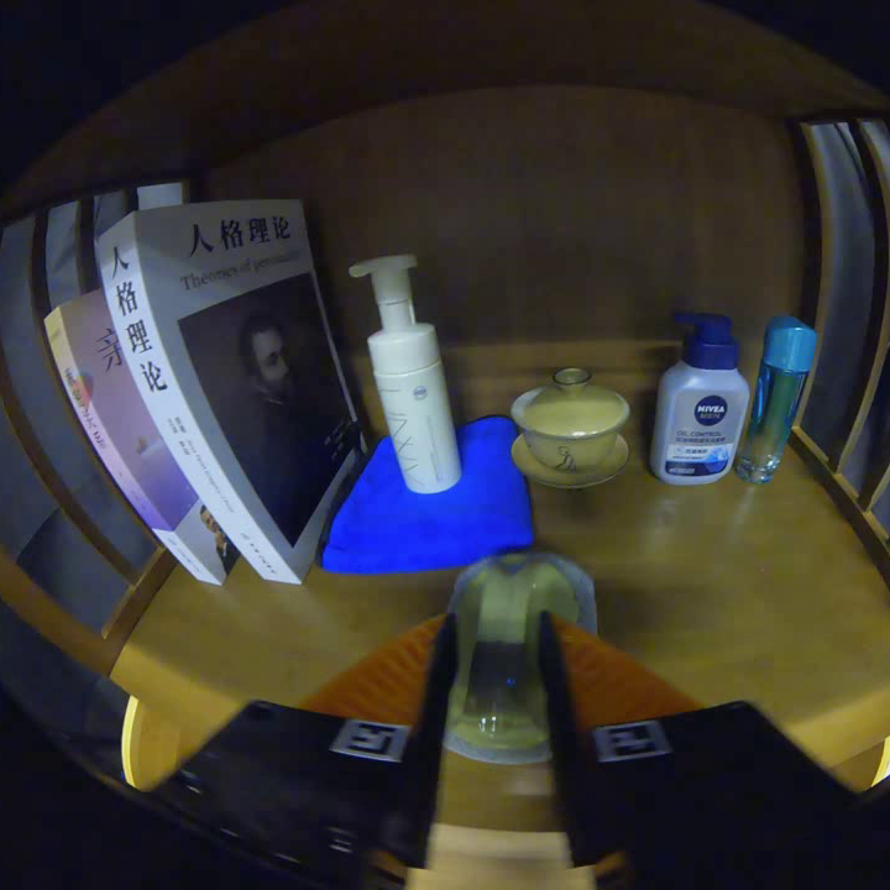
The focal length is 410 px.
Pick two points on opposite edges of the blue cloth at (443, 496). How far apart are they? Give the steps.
Physical size ≈ 12.5 cm
Edges: (336, 515), (524, 483)
Size in pixels = √((524 − 336)² + (515 − 483)²) = 191 px
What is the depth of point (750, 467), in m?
0.268
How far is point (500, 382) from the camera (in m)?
0.333
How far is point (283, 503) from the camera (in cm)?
21.9
